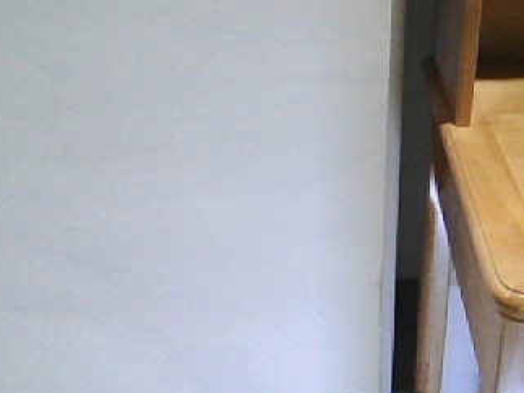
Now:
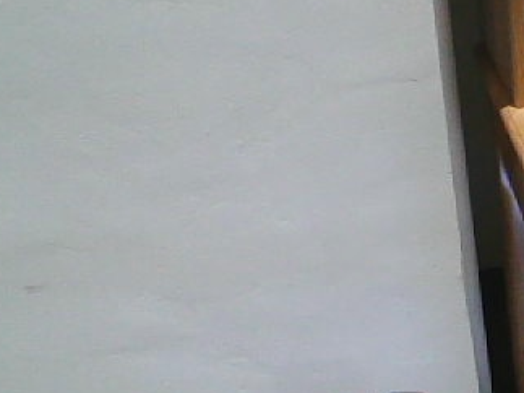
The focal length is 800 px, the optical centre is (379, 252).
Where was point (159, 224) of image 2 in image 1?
[79, 185]
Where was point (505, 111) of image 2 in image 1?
[445, 127]
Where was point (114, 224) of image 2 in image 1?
[31, 178]
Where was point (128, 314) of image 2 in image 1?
[32, 272]
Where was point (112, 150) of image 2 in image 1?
[41, 101]
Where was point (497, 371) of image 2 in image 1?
[397, 380]
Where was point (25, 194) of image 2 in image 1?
out of view
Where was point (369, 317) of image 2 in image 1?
[281, 310]
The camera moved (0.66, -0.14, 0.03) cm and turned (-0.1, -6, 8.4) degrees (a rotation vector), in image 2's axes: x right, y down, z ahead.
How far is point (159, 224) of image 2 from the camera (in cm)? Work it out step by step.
Match in image 1: (79, 185)
Lens distortion: small
With the camera's turn undone = (79, 185) rotated by (0.1, 6, -8.4) degrees = (165, 223)
Disparity in x = 165 - 159 = 6 px, too small to triangulate
Depth ≈ 80.8 cm
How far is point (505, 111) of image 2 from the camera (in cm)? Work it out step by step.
Match in image 1: (445, 127)
Lens distortion: small
With the camera's turn undone = (445, 127) rotated by (0.1, 6, -8.4) degrees = (511, 109)
Disparity in x = 511 - 505 = 6 px, too small to triangulate
Depth ≈ 77.1 cm
